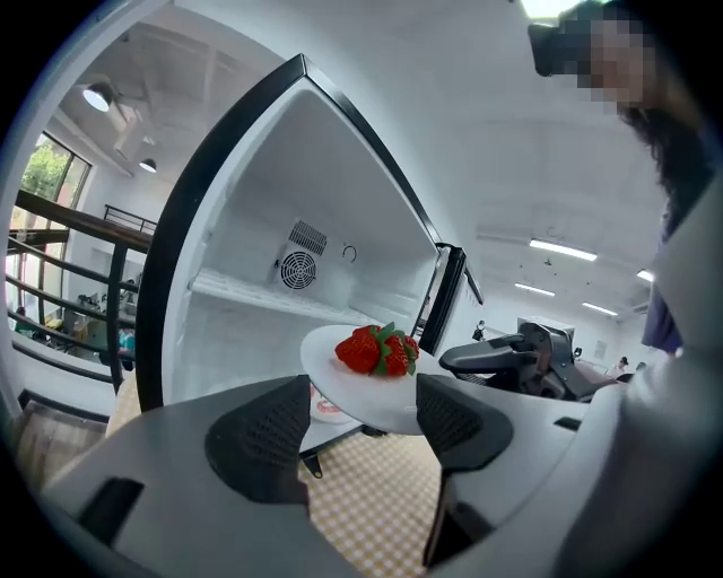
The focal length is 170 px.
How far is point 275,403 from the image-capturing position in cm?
5.7

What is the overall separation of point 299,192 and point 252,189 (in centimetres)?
8.7

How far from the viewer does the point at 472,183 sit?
2362mm

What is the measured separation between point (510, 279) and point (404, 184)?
621.8 centimetres

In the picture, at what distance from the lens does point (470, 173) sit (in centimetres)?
219.5

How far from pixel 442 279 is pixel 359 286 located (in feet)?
0.712

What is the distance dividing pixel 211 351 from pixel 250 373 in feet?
0.317

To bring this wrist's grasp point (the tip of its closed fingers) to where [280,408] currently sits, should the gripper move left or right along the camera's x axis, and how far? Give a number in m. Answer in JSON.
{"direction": "left", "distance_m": 0.043}

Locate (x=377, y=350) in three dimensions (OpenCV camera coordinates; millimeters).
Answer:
(13, 53, 145)

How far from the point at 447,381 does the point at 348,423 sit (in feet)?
1.087

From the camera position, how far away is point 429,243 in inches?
13.04

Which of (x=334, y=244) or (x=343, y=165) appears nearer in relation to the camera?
(x=343, y=165)

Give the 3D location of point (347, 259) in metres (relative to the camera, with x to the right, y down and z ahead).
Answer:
(-0.042, -0.086, 0.451)

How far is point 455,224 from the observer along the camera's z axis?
243.8cm

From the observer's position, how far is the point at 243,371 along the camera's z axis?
30.3 centimetres

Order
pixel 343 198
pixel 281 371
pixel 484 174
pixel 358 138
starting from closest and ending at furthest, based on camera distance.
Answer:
pixel 358 138
pixel 343 198
pixel 281 371
pixel 484 174

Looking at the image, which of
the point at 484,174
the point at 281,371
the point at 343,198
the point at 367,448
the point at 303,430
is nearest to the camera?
the point at 303,430

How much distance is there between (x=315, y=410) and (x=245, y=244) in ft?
1.125

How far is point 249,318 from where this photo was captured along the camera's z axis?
30.6 cm

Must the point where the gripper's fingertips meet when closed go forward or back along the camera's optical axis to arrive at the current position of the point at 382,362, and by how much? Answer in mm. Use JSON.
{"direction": "forward", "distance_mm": 33}

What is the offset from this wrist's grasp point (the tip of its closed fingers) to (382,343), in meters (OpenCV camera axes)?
(0.010, -0.005, 0.043)

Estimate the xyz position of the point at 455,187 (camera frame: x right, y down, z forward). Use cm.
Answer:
(138.7, -154.9, 214.9)

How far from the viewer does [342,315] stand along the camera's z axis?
256 mm

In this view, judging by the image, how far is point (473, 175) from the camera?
7.213 feet

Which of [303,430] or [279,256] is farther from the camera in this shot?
[279,256]

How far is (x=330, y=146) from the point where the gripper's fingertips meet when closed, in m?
0.230

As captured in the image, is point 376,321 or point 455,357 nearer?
point 455,357
